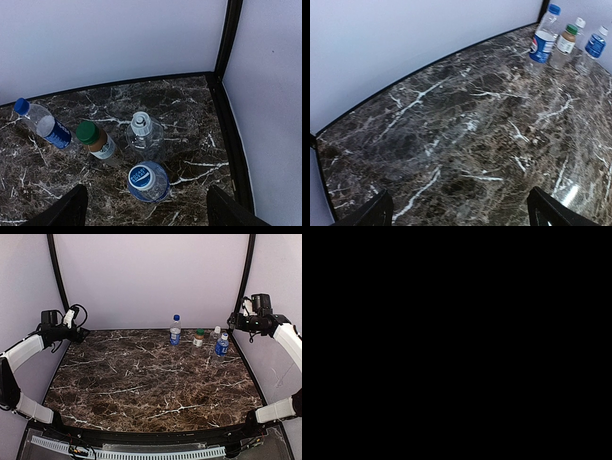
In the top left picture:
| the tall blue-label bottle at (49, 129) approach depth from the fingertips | 197 millimeters. |
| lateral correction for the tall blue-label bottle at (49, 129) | Left. |
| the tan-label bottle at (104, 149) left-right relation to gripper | Left. |
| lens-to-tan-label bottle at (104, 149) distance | 302 millimeters. |
